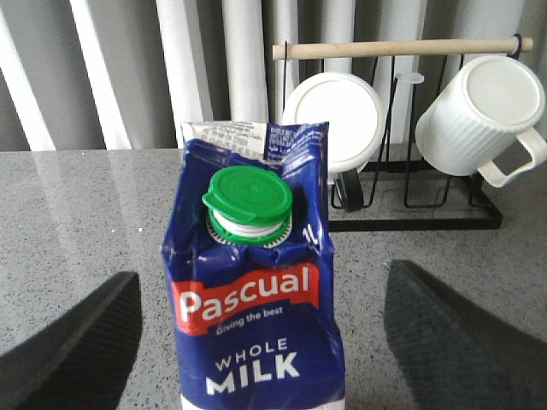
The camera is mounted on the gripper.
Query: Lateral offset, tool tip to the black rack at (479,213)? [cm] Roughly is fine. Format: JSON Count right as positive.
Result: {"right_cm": 22}
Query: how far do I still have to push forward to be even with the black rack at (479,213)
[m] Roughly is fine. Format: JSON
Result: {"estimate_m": 0.31}
